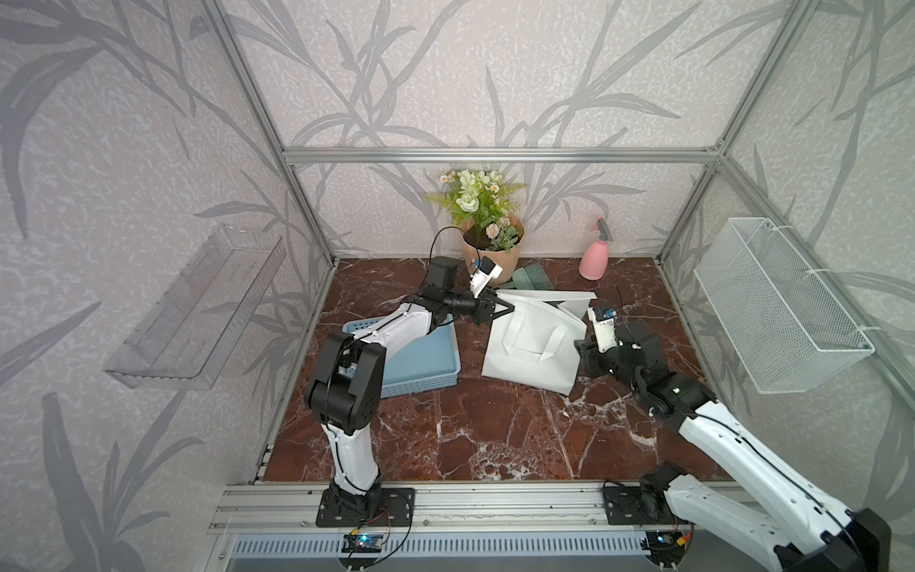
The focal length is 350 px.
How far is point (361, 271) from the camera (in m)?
1.20
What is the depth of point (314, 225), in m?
1.12
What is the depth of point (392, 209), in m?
1.12
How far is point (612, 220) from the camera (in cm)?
117.3
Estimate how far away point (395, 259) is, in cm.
124.2
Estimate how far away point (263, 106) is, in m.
0.86
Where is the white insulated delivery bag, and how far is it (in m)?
(533, 343), 0.867 m
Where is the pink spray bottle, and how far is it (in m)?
(594, 266), 1.146 m
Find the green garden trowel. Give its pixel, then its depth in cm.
(533, 276), 116.0 cm
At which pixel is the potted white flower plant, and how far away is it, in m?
(482, 203), 0.943 m
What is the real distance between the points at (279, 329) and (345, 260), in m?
0.34
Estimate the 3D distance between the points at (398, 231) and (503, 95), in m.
0.55
